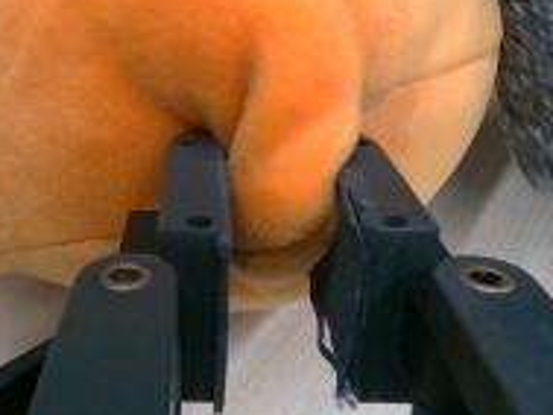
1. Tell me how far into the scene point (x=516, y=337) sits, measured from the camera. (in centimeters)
~6.5 centimeters.
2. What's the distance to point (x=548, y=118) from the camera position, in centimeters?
~15.6 centimeters.
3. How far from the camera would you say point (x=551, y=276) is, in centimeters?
~20.8 centimeters.
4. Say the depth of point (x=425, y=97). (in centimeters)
~10.4 centimeters.
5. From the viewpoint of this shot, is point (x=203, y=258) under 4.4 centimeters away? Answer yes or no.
No.
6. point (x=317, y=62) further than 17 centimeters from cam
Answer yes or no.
No.
